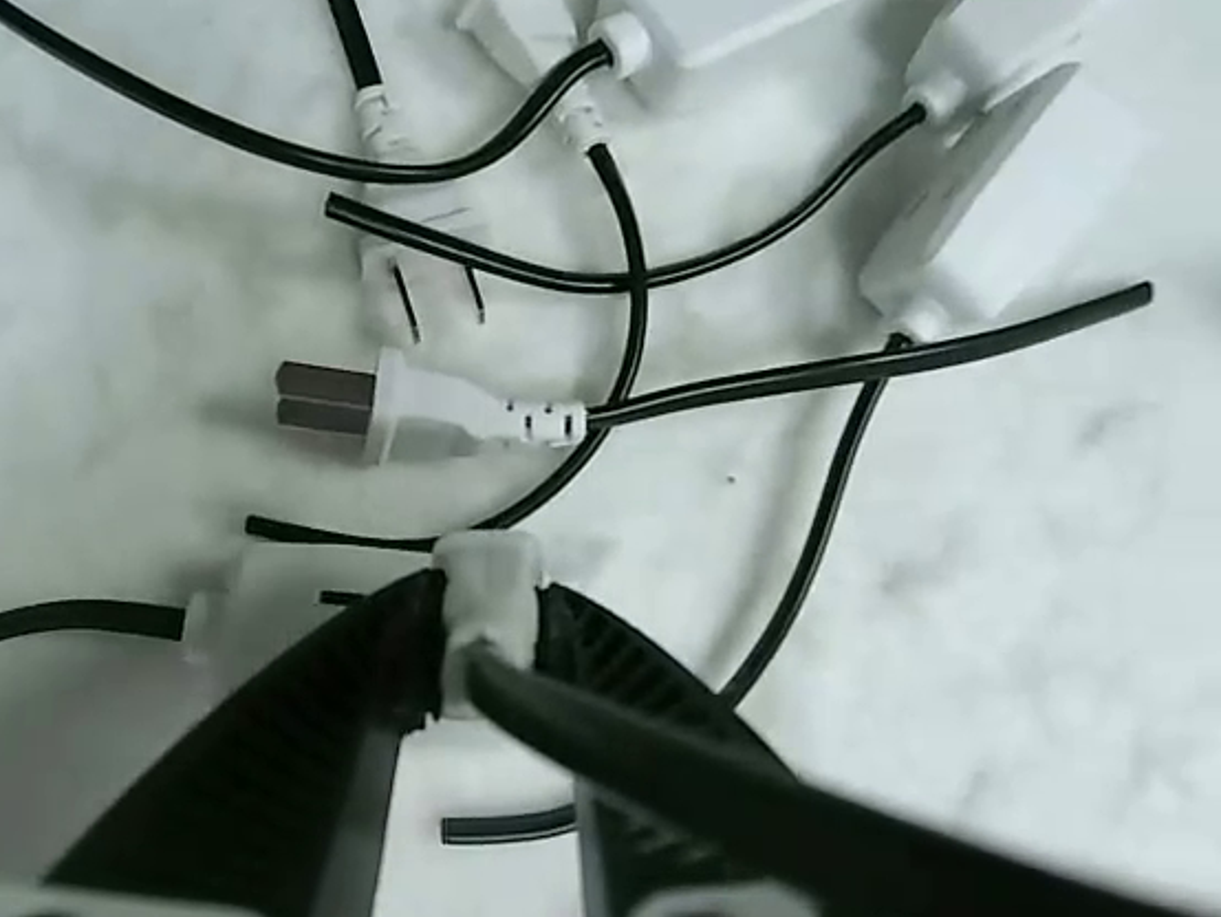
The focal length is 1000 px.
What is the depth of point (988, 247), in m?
0.178
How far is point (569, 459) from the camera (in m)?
0.183
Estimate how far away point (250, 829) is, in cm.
8.9
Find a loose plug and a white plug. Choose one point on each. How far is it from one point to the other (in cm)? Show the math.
Loose plug: pixel (406, 411), depth ≈ 16.6 cm
White plug: pixel (485, 583), depth ≈ 13.2 cm
Gap in the image plane ≈ 2.8 cm
Depth gap = 16.6 - 13.2 = 3.4 cm
Distance = sqrt(gap in the image plane^2 + depth gap^2) = sqrt(2.8^2 + 3.4^2) = 4.4 cm
